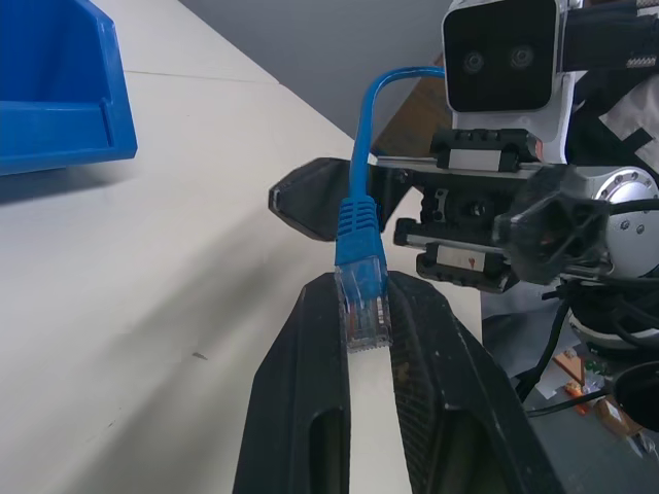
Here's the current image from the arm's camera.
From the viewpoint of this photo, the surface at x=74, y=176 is 22 centimetres away.
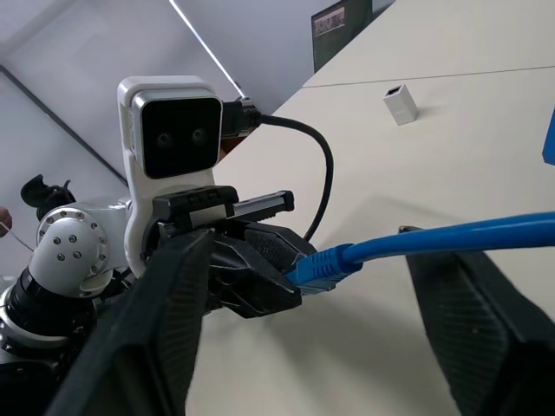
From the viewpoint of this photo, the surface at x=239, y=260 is 12 centimetres away.
